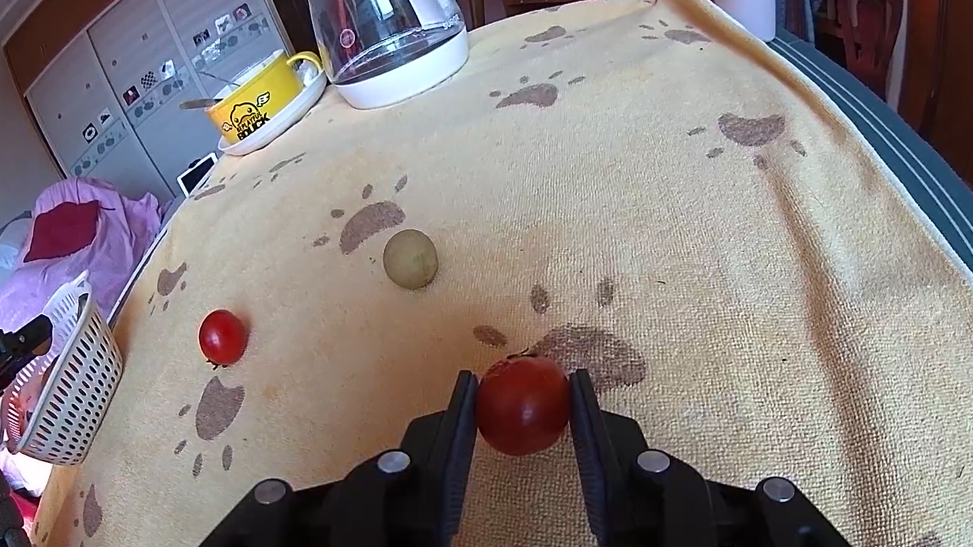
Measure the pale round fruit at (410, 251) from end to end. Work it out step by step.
True size ~ 2.7 cm
Opposite edges: (410, 229), (410, 289)
Apparent size = 289 - 229 = 60 px
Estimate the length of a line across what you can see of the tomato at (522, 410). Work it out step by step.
True size ~ 2.9 cm
Opposite edges: (522, 355), (522, 455)
Apparent size = 455 - 355 = 100 px
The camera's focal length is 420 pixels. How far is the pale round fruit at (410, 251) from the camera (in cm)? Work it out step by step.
Distance from the camera = focal length * true size / apparent size = 420 * 2.7 / 60 = 18.9 cm
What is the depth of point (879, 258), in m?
0.130
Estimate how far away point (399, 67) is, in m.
0.340
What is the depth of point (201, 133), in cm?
259.1
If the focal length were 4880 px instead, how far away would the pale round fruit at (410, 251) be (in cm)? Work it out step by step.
Distance from the camera = focal length * true size / apparent size = 4880 * 2.7 / 60 = 219.6 cm
